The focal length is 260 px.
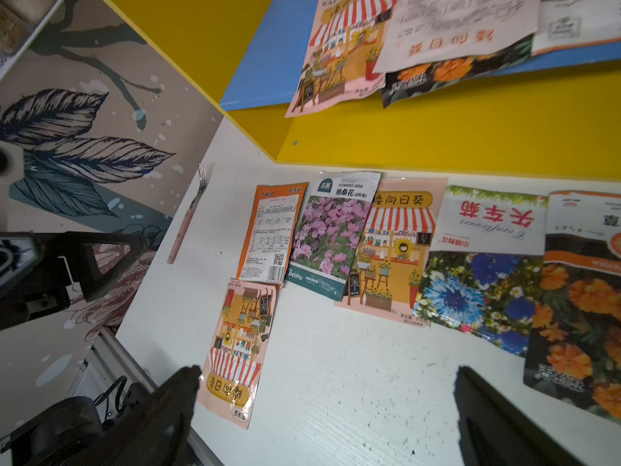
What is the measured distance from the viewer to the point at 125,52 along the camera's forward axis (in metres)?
0.571

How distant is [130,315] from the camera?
0.582m

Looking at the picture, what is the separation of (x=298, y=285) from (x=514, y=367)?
0.824ft

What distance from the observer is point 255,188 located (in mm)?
509

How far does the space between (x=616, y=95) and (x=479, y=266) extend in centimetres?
20.3

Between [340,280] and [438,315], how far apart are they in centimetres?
11.8

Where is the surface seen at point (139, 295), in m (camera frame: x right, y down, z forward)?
(-0.374, 0.128, 0.593)

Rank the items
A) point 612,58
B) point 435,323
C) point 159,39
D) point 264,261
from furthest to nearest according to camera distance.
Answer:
point 264,261, point 159,39, point 435,323, point 612,58

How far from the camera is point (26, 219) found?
508 mm

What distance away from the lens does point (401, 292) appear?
295mm

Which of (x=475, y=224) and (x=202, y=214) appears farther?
(x=202, y=214)

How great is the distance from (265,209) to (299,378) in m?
0.257

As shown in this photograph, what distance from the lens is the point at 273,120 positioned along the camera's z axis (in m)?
0.471

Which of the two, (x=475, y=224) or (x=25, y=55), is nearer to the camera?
(x=475, y=224)

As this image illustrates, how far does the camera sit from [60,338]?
1.880ft

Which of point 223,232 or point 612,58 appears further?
point 223,232

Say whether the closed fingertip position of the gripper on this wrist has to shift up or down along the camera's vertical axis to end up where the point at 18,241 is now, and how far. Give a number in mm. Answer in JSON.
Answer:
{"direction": "up", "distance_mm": 45}

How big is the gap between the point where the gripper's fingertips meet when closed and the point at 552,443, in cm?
6.3

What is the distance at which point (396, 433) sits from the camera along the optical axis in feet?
0.833

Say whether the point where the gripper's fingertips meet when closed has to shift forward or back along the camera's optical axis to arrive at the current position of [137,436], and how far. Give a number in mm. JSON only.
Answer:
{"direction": "back", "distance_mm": 25}

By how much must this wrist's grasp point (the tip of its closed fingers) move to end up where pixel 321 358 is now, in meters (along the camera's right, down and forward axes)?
(0.009, 0.093, 0.225)

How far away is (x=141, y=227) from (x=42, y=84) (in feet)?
0.966

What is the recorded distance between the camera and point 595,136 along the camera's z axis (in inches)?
9.49

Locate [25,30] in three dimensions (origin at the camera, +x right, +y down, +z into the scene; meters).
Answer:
(-0.409, -0.272, 0.393)

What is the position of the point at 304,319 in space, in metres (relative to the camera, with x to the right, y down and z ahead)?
(-0.007, 0.107, 0.352)

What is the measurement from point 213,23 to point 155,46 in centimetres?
9.0

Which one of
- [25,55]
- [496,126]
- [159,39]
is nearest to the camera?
[496,126]
